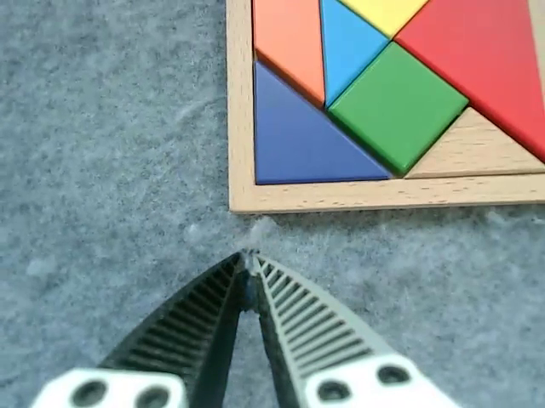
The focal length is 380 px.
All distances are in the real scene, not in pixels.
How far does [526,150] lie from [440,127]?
3.0 cm

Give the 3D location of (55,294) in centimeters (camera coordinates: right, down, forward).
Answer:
(-8.2, 3.4, 14.6)

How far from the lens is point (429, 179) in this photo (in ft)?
0.432

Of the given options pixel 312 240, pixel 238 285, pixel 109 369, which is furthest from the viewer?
pixel 312 240

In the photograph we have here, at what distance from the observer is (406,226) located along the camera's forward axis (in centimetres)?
13.7

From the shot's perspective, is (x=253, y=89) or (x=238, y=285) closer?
(x=238, y=285)

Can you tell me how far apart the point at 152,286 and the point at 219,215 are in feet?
0.118

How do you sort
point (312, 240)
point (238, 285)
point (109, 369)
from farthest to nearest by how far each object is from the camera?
1. point (312, 240)
2. point (238, 285)
3. point (109, 369)

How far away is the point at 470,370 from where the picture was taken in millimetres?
128

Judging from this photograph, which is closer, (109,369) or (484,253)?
(109,369)

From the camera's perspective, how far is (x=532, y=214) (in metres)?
0.134

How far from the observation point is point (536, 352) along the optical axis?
12.6 cm

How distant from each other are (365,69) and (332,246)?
0.065 metres

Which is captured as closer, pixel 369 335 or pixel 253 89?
pixel 369 335

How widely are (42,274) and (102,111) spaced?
0.068 m

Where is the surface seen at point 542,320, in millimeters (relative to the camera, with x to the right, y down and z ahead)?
(90, 39, 128)

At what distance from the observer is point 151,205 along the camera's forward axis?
0.487ft

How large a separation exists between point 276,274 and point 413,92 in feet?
0.260

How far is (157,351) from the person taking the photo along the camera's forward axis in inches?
3.31

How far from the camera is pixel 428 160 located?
0.133m

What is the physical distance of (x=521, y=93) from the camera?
5.24 inches

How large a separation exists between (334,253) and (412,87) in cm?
6.4

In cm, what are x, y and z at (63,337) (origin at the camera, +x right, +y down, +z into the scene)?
(-7.7, 4.9, 14.3)
